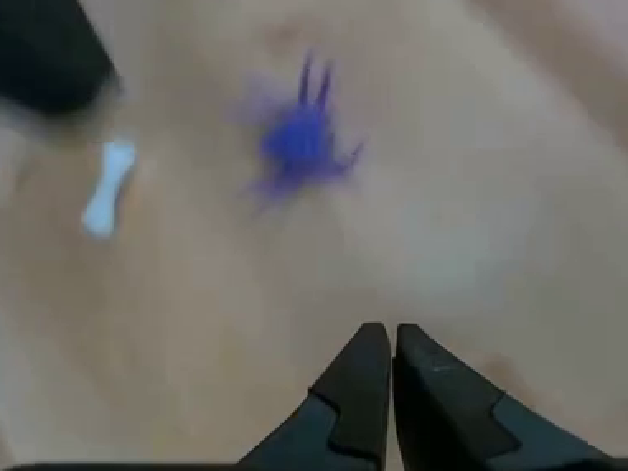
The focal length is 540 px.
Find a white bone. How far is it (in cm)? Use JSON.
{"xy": [107, 188], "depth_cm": 14.8}
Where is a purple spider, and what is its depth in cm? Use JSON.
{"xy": [304, 135], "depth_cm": 12.5}
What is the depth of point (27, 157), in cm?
16.1
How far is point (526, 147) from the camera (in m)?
0.106
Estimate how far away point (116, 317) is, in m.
0.148
